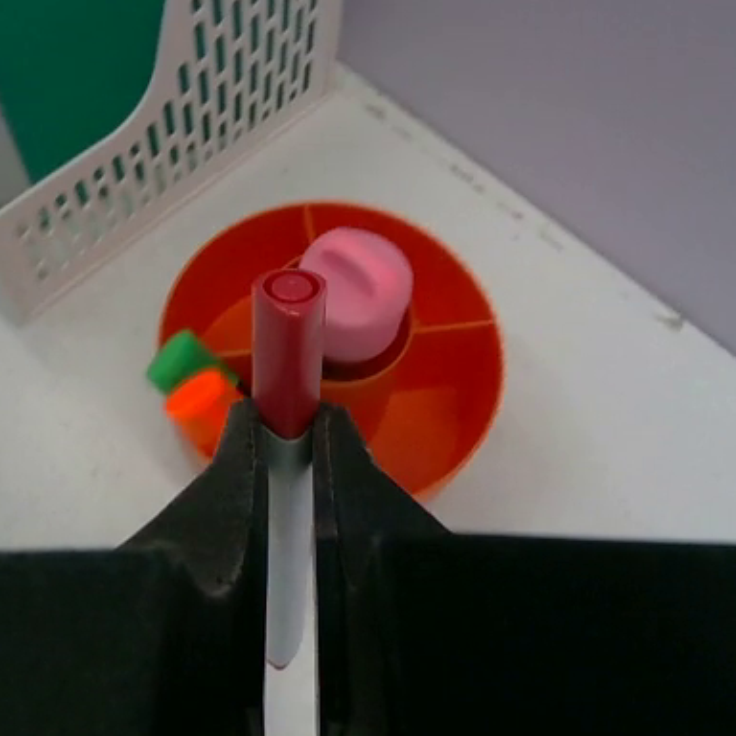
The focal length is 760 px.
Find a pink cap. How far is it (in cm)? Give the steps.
Pixel: (368, 273)
Endpoints: (346, 228), (379, 354)
Size in the image = √((379 − 346)² + (354 − 228)²) = 130 px
Actual size ≈ 4.9 cm
Distance = focal length × actual size / size in the image = 760 × 4.9 / 130 = 28.6 cm
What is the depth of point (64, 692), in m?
0.031
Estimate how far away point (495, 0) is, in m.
0.403
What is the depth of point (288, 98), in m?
0.478
